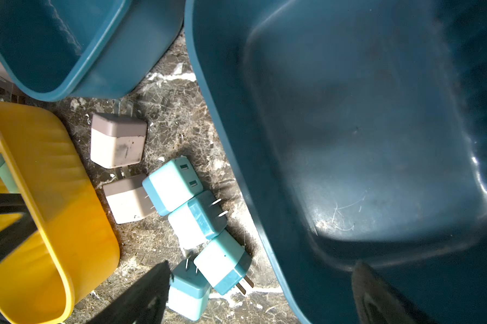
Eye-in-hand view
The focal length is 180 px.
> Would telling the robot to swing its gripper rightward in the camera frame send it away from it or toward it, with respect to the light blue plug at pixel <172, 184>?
Away from it.
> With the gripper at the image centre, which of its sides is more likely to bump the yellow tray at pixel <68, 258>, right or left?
Left.
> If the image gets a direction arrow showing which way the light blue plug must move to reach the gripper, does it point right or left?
Right.
